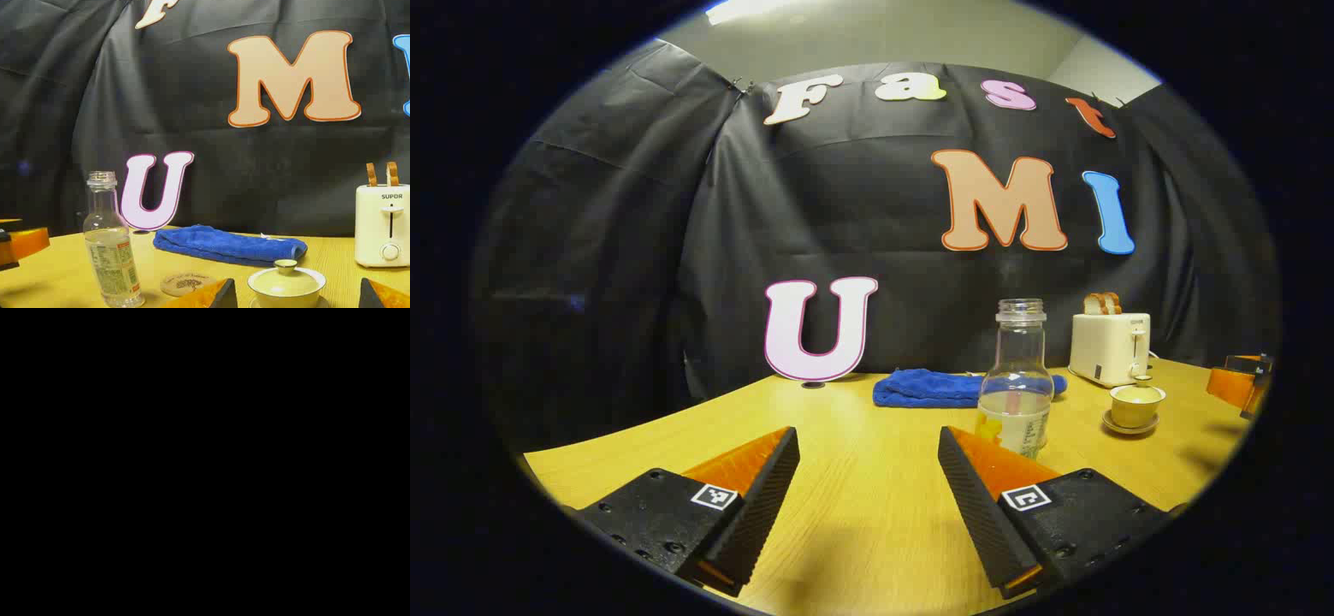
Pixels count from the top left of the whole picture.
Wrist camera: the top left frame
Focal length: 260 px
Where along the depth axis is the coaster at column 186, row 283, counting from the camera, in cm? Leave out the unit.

37.0

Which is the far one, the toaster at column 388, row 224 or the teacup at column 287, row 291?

toaster

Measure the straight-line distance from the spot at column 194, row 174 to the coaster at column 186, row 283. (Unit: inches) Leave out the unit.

19.0

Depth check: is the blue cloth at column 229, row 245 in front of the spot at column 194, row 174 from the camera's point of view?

Yep

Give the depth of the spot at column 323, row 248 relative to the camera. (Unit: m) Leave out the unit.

0.522

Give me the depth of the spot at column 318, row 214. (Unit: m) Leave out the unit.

0.634

